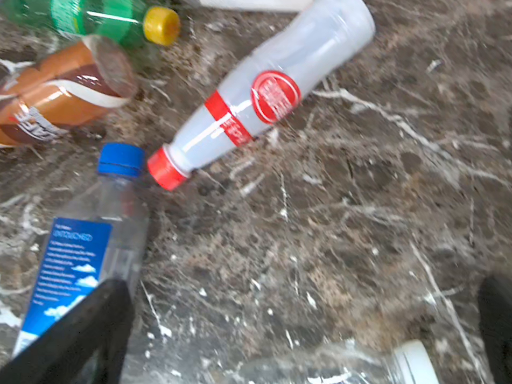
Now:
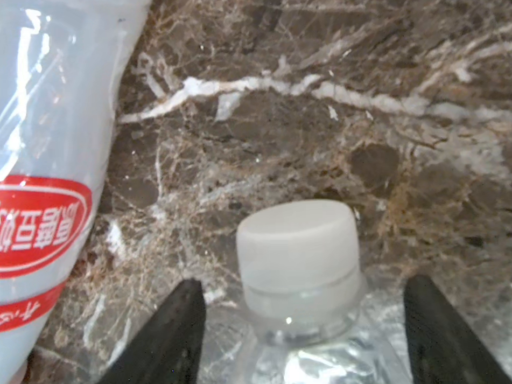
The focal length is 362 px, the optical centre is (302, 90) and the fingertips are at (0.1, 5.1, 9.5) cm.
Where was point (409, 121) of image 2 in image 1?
[430, 151]
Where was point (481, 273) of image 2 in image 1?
[435, 217]
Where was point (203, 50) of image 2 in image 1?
[355, 82]
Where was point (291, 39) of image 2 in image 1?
[395, 98]
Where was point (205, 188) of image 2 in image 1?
[331, 135]
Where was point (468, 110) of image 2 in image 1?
[452, 157]
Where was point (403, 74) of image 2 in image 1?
[434, 133]
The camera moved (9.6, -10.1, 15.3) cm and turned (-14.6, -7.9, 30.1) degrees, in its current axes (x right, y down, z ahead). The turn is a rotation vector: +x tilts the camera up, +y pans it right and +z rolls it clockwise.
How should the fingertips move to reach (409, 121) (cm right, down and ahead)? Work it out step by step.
Same point in image 1: (430, 151)
Lens distortion: small
With the camera's turn undone = (430, 151) rotated by (14.6, 7.9, -30.1) degrees = (480, -29)
Shift in y = -29 − 121 = -150 px
Pixels from centre = -29 − 90 = -119 px
Depth = (focal length × move down − pixels from centre × move ahead) / shift = (362 × (-10.1) − (-119) × 15.3) / (-150) = (-3656.2 − (-1820.7)) / (-150) = -1835.5 / (-150) = 12.2 cm
Right of the camera = (x − centre x) × depth / focal length = (409 − 302) × 12.2 / 362 = 3.6 cm
Down from the camera = (y − centre y) × depth / focal length = (121 − 90) × 12.2 / 362 = 1.0 cm
Offset = (right, down, depth) − fingertips = (3.6, 1.0, 12.2) − (0.1, 5.1, 9.5) = (3.5, -4.1, 2.7) cm
Is that point where the fingertips would close? no
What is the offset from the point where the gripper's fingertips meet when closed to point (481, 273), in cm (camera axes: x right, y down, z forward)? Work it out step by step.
Same point in image 1: (435, 217)
Lens distortion: small
With the camera's turn undone = (435, 217) rotated by (14.6, 7.9, -30.1) degrees = (513, 31)
Shift in y = 31 − 273 = -242 px
Pixels from centre = 31 − 90 = -59 px
Depth = (focal length × move down − pixels from centre × move ahead) / shift = (362 × (-10.1) − (-59) × 15.3) / (-242) = (-3656.2 − (-902.7)) / (-242) = -2753.5 / (-242) = 11.4 cm
Right of the camera ≈ 5.6 cm
Down from the camera ≈ 5.4 cm
Offset = (right, down, depth) − fingertips = (5.6, 5.4, 11.4) − (0.1, 5.1, 9.5) = (5.5, 0.3, 1.9) cm
Is that point where the fingertips would close? no
